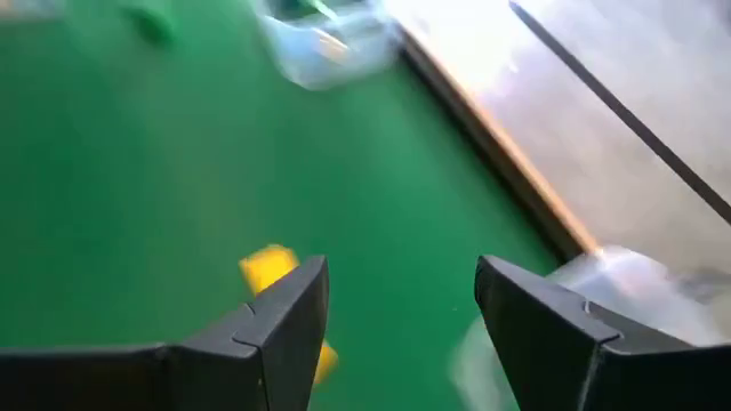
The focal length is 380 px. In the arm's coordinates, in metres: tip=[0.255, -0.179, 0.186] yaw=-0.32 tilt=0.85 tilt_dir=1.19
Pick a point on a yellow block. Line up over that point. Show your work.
Yellow block: at (272, 262)
Spot straight below the gripper: (367, 354)
Gap right in the image ≈ -0.075 m
Gap up in the image ≈ 0.061 m
Image right, in the arm's axes = (cos(yaw), sin(yaw)) = (cos(-0.32), sin(-0.32)) = (0.949, -0.315)
Image up, in the arm's axes = (-sin(yaw), cos(yaw)) = (0.315, 0.949)
Move = gap right × image right + gap up × image up = -0.075 × (0.949, -0.315) + 0.061 × (0.315, 0.949) = (-0.052, 0.082) m
Goal = tip + move = (0.255, -0.179) + (-0.052, 0.082) = (0.203, -0.097) m
Distance to move = √((-0.052)² + 0.082²) = 0.097 m
Lined up before moving (within 0.02 m)? 0.097 ≥ 0.02, so no
